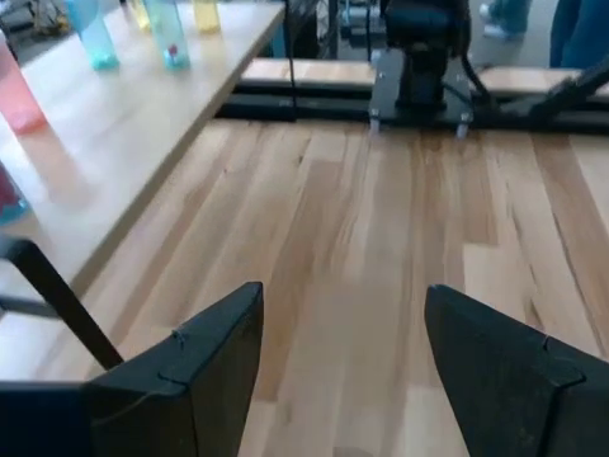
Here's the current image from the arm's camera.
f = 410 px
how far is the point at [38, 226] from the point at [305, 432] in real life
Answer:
19.8 centimetres
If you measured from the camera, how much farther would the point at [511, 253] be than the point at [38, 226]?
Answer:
15.1 centimetres
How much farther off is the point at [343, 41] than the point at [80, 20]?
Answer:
212.8 centimetres
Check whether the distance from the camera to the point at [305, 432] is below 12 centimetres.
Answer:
No
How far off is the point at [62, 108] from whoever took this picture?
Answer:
30.3 centimetres
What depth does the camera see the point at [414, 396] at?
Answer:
27.7 centimetres
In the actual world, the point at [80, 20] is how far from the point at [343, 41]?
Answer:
236.8 centimetres
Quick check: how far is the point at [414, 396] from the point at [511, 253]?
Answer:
16.8 centimetres
